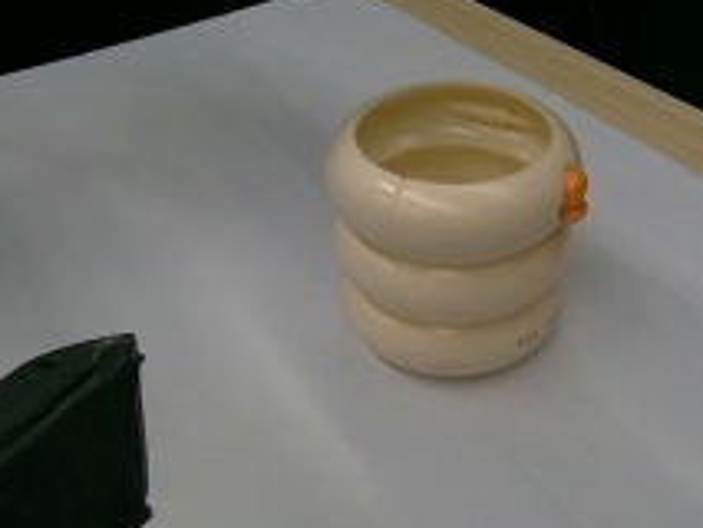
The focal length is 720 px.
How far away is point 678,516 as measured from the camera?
0.25 m

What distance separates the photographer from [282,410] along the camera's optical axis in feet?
1.02

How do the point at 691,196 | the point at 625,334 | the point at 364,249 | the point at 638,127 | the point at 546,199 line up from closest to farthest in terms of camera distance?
the point at 546,199 → the point at 364,249 → the point at 625,334 → the point at 691,196 → the point at 638,127

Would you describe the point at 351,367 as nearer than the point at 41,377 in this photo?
No

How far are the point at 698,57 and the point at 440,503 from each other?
1368 mm

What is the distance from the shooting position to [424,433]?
0.962 feet

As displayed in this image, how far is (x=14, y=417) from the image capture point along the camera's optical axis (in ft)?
0.23

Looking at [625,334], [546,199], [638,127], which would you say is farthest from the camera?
[638,127]

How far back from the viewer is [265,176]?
1.477ft

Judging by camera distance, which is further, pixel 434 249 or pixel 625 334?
pixel 625 334

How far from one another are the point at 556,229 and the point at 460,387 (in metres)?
0.08

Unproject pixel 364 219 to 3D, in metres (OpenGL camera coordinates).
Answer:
(0.006, 0.016, -0.271)

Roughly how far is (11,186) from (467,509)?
351 millimetres

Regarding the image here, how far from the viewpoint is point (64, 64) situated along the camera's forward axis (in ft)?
1.95

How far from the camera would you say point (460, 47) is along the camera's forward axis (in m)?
0.56

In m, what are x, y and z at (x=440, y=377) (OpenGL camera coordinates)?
(0.040, -0.051, -0.315)

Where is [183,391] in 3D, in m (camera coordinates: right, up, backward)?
(-0.074, -0.057, -0.325)

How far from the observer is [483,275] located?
0.892ft

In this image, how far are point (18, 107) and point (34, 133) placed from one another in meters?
0.05

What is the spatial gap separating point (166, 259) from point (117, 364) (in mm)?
323

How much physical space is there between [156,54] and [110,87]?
0.06 meters

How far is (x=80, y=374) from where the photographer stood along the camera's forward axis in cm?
7.9

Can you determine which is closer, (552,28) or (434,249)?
(434,249)
